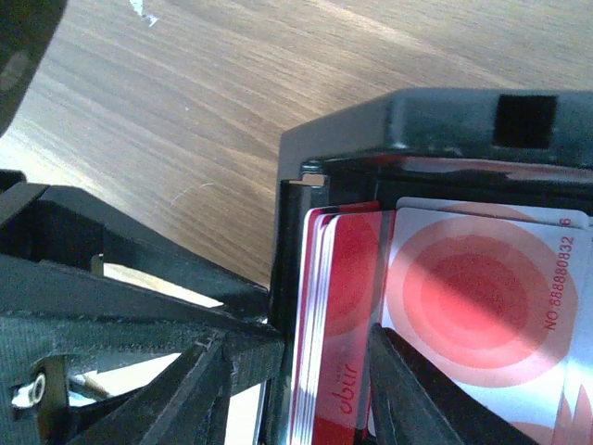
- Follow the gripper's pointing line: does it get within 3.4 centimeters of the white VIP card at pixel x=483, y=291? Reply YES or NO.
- NO
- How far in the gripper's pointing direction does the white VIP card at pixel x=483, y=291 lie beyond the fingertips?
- 16 millimeters
